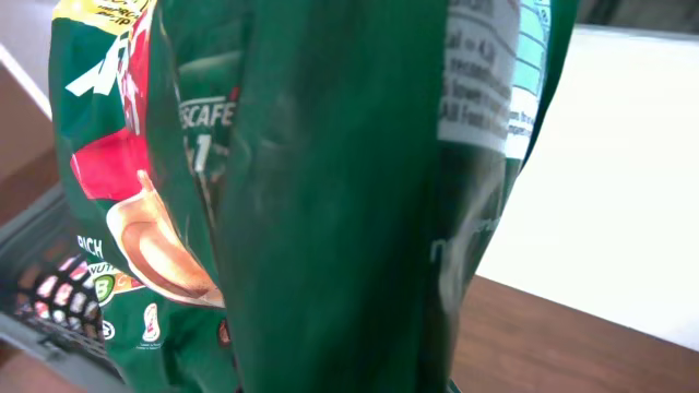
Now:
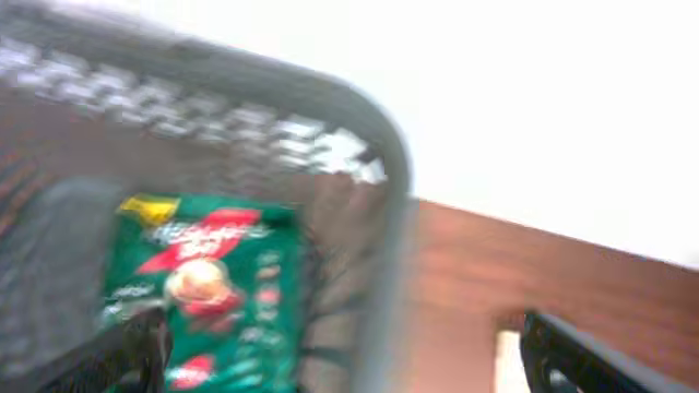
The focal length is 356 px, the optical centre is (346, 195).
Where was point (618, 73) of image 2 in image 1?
[636, 166]
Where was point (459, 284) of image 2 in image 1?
[536, 369]
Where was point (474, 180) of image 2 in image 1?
[545, 265]
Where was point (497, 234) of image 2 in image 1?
[580, 326]
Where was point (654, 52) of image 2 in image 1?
[658, 150]
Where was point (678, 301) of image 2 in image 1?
out of view
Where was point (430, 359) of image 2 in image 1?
out of view
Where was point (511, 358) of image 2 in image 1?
out of view
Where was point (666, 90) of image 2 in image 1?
[687, 179]
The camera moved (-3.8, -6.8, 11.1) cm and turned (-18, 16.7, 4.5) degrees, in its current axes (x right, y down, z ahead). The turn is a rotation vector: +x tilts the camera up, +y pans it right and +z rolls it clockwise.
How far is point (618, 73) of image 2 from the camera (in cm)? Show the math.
Match in image 1: (636, 166)
Lens distortion: small
Corrected for the turn = (636, 166) rotated by (18, -16.7, -4.5) degrees = (501, 44)
Disparity in x = 501 − 618 = -117 px
Pixels from centre = 501 − 346 = 155 px
Depth = (focal length × move right − pixels from centre × move ahead) / disparity = (356 × (-3.8) − 155 × 11.1) / (-117) = (-1352.8 − 1720.5) / (-117) = -3073.3 / (-117) = 26.3 cm
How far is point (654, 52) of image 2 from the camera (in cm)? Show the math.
Match in image 1: (658, 150)
Lens distortion: small
Corrected for the turn = (658, 150) rotated by (18, -16.7, -4.5) degrees = (519, 28)
Disparity in x = 519 − 654 = -135 px
Pixels from centre = 519 − 346 = 173 px
Depth = (focal length × move right − pixels from centre × move ahead) / disparity = (356 × (-3.8) − 173 × 11.1) / (-135) = (-1352.8 − 1920.3) / (-135) = -3273.1 / (-135) = 24.2 cm
